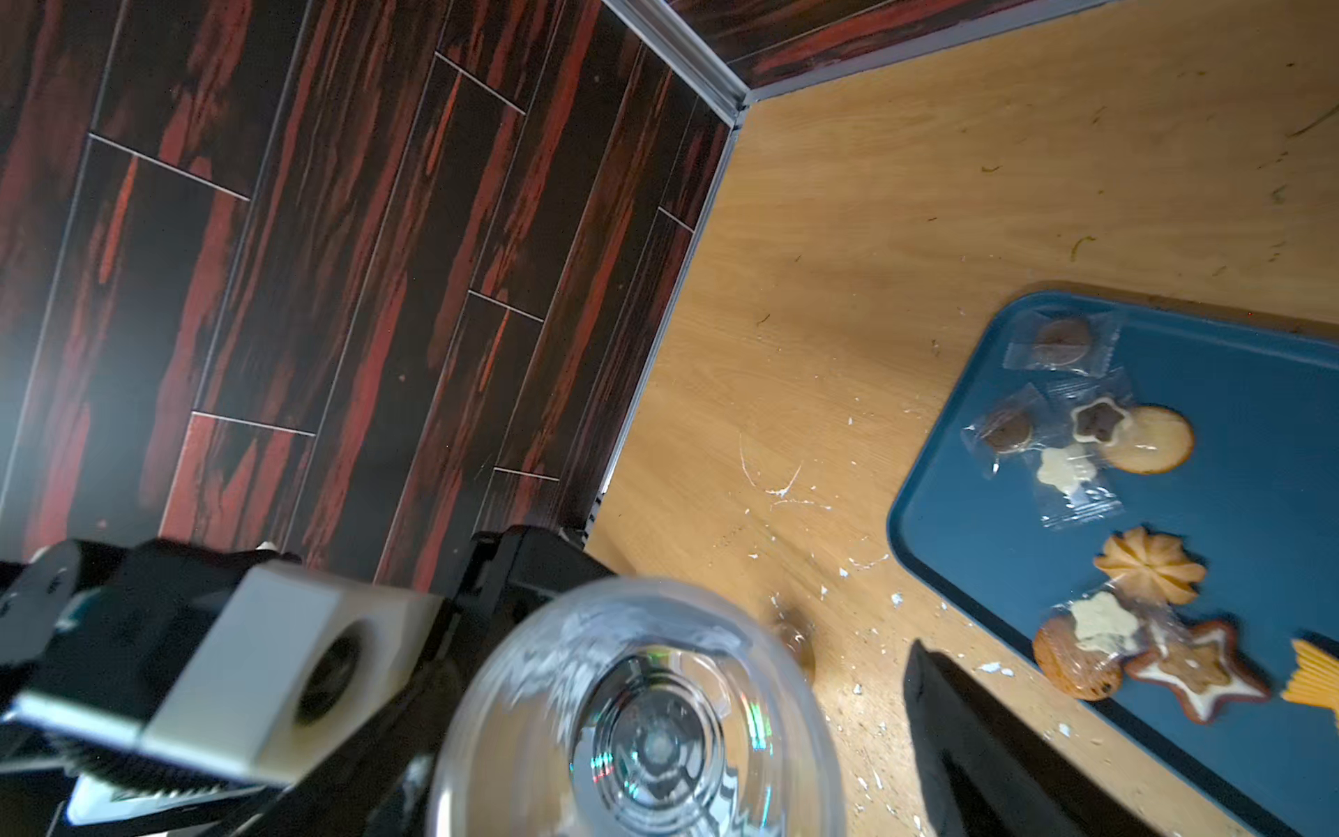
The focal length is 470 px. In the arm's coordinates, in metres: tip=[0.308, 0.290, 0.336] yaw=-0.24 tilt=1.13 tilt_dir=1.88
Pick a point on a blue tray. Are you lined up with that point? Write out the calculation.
Blue tray: pixel (1006, 565)
Where the gripper would land if lowered vertically: (1061, 657)
Offset right in the image ≈ -0.020 m
Offset up in the image ≈ 0.054 m
Image right, in the arm's axes = (cos(yaw), sin(yaw)) = (cos(-0.24), sin(-0.24)) = (0.971, -0.238)
Image up, in the arm's axes = (-sin(yaw), cos(yaw)) = (0.238, 0.971)
Move = offset right × image right + offset up × image up = -0.020 × (0.971, -0.238) + 0.054 × (0.238, 0.971) = (-0.007, 0.057) m
Goal = tip + move = (0.308, 0.290) + (-0.007, 0.057) = (0.301, 0.347) m
Length of the move = √((-0.007)² + 0.057²) = 0.057 m
Lined up (within 0.02 m)? 0.057 ≥ 0.02, so no
